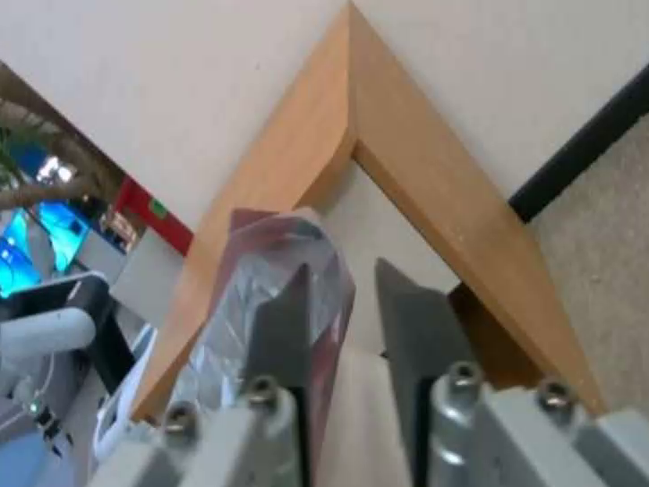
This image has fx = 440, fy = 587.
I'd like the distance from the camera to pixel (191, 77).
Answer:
It's roughly 70.2 cm from the lens.
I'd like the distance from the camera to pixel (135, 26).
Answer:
It's roughly 66.5 cm from the lens.
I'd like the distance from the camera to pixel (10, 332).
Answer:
It's roughly 169.1 cm from the lens.
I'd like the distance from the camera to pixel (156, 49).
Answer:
It's roughly 68.0 cm from the lens.
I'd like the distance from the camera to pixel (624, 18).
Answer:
It's roughly 68.8 cm from the lens.
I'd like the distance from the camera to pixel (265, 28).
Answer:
It's roughly 67.2 cm from the lens.
